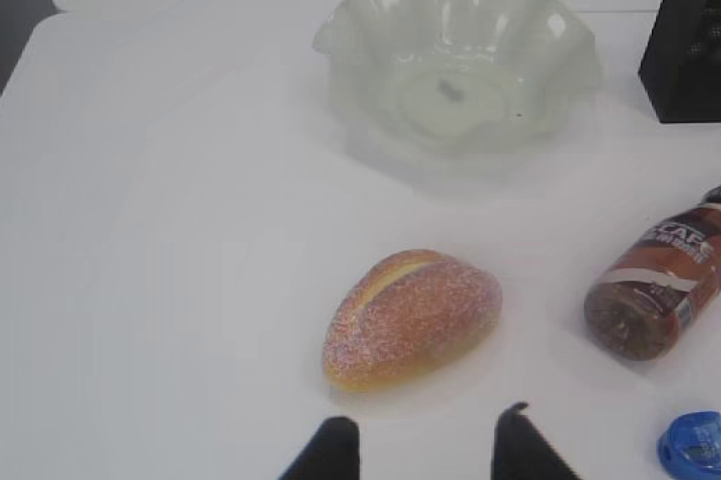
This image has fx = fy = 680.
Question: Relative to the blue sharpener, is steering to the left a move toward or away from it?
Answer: Away from

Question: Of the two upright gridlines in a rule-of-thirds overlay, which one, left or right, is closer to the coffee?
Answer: Right

